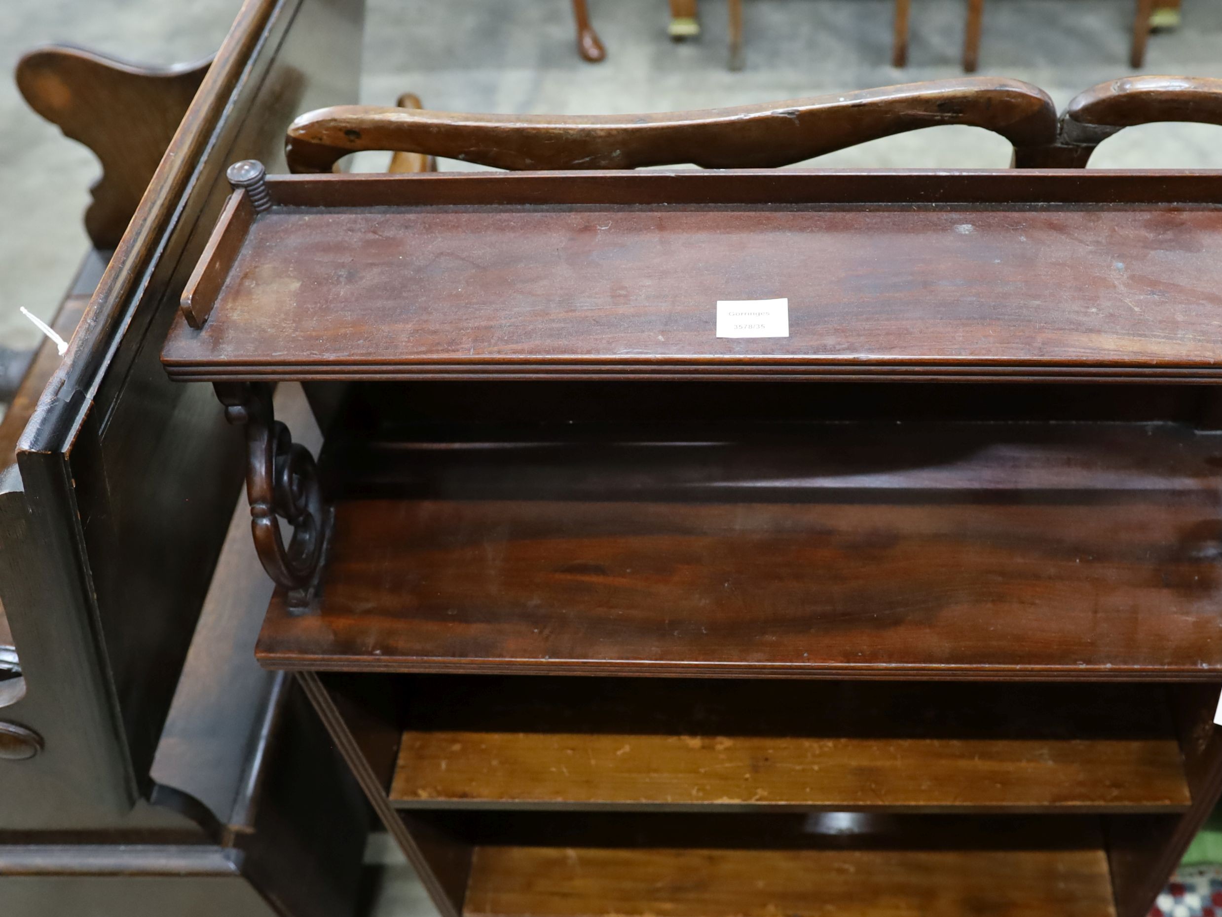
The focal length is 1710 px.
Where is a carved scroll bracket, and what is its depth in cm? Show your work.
Location: (278, 493)
Edges: (249, 384), (308, 602)
Apparent span = √((308 - 249)² + (602 - 384)²) = 226 px
Actual span ≈ 13.6 cm
Distance from the camera = focal length · actual span / apparent span = 1710 · 13.6 / 226 = 102.9 cm
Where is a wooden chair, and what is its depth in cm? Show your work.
Location: (678, 132)
Edges: (287, 150), (1051, 114)
Apparent span = √((1051 - 287)² + (150 - 114)²) = 765 px
Actual span ≈ 45.7 cm
Distance from the camera = focal length · actual span / apparent span = 1710 · 45.7 / 765 = 102.2 cm
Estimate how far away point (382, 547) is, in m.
1.106
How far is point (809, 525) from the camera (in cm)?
111.9
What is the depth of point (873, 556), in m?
1.099
